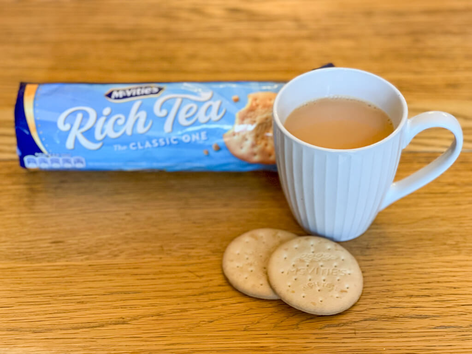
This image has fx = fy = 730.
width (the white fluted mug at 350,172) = 11.9 cm
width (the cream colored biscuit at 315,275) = 6.5 cm
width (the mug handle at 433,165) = 3.5 cm
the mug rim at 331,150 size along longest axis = 8.9 cm
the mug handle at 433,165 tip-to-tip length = 8.0 cm
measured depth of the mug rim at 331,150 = 46.3 cm
